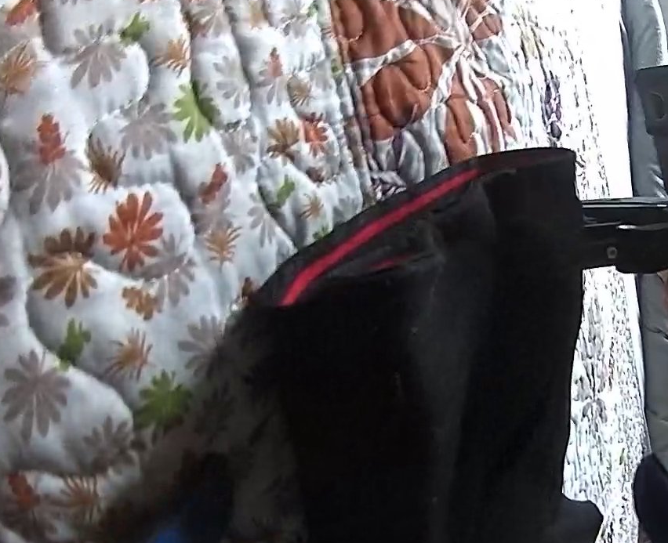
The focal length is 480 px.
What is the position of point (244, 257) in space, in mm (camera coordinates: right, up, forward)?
(-22, 4, 115)

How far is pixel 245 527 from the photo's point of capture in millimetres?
108

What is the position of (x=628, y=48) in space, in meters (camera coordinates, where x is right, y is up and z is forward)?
(0.769, 0.655, 1.056)

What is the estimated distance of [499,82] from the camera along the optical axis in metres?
0.24

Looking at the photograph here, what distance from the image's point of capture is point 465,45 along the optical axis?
21.7cm

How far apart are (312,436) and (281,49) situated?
4.16 inches

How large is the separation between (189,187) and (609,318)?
65.5cm

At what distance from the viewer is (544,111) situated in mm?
344

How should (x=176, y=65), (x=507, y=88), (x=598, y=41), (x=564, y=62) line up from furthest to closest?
(x=598, y=41), (x=564, y=62), (x=507, y=88), (x=176, y=65)

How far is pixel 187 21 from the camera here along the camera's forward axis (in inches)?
3.99

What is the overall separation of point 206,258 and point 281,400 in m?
0.04

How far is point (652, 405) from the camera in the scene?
90.0cm

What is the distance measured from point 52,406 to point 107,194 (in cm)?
4.0

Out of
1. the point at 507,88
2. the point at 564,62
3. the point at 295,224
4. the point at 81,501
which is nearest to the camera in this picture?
the point at 81,501

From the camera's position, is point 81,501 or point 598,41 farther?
point 598,41

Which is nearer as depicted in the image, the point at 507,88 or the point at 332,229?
the point at 332,229

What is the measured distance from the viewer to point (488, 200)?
15.3 centimetres

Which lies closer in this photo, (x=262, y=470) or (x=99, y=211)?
(x=99, y=211)

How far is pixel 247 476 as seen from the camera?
111 mm

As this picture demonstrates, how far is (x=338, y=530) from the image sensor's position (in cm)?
11.9

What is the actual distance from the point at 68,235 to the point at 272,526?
88 mm

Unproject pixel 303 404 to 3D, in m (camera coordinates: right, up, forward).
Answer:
(-0.008, -0.032, 0.115)

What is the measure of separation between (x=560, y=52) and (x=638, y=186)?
781mm
